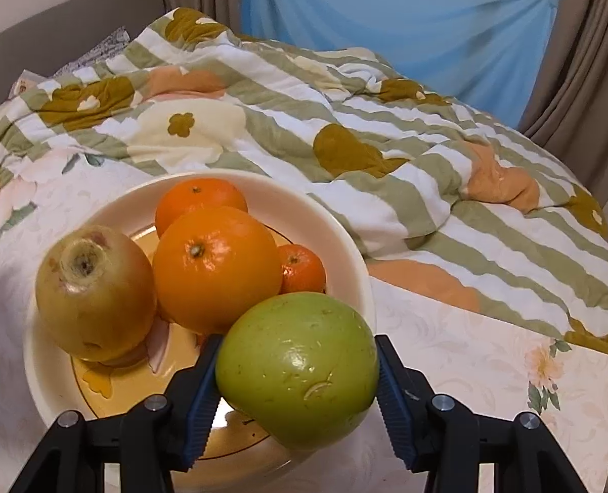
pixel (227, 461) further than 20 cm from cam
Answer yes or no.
No.

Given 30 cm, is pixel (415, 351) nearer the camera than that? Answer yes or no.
Yes.

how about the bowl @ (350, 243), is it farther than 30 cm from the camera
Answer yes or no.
No.

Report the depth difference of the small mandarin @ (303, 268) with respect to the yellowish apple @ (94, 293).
4.7 cm.

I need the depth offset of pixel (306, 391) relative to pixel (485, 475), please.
-4.2 cm.

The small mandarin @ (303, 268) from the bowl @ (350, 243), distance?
3.2 cm.

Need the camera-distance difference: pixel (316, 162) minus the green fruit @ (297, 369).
49.1 cm.

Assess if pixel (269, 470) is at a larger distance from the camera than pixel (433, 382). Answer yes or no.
No.

